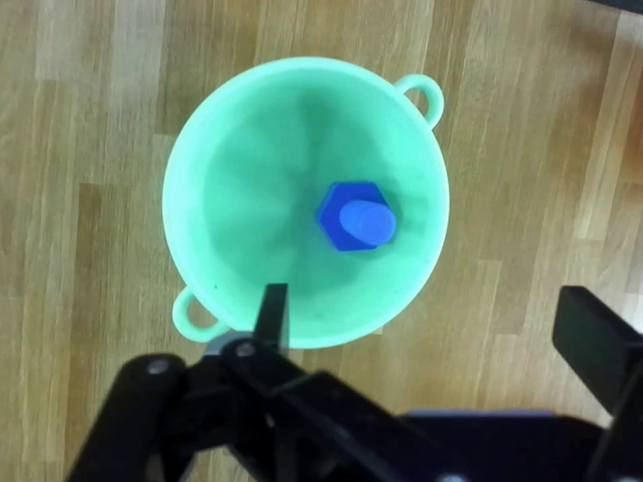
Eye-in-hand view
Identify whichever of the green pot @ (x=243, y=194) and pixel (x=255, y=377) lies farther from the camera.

The more distant is the green pot @ (x=243, y=194).

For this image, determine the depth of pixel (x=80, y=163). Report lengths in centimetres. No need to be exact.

Around 29 centimetres.

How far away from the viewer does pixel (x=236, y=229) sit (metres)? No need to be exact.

That's 0.32 metres.

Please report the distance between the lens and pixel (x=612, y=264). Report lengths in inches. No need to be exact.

About 14 inches from the camera.

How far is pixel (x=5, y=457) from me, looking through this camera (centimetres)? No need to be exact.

It's 31 centimetres away.

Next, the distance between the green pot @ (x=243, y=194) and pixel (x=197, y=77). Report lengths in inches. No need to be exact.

Close to 3 inches.

